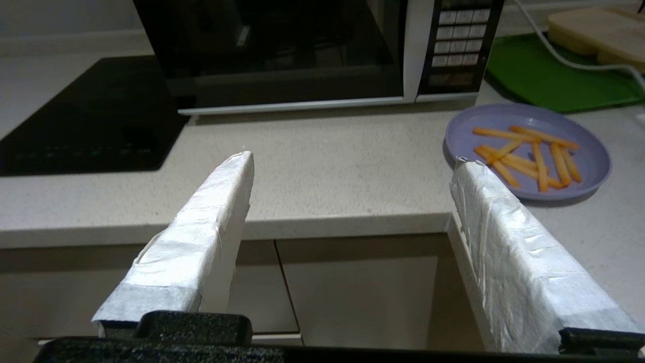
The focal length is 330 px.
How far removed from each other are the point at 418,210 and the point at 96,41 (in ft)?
3.054

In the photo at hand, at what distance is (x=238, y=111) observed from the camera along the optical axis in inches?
20.28

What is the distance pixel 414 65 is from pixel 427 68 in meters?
0.019

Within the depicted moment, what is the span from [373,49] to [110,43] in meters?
0.755

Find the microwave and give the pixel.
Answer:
(303,50)

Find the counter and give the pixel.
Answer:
(327,167)

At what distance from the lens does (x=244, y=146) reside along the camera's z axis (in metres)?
0.477

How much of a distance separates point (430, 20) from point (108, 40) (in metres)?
0.828

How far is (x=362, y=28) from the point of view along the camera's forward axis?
0.429 meters

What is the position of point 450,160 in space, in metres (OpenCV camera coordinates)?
(0.161, -0.029, 0.409)

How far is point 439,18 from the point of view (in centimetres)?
40.9

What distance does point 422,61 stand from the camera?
1.467ft

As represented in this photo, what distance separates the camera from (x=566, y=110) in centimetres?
46.5

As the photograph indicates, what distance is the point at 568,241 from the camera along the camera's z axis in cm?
32.9

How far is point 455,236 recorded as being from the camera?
0.362m

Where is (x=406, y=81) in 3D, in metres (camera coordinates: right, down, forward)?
(0.121, -0.147, 0.467)
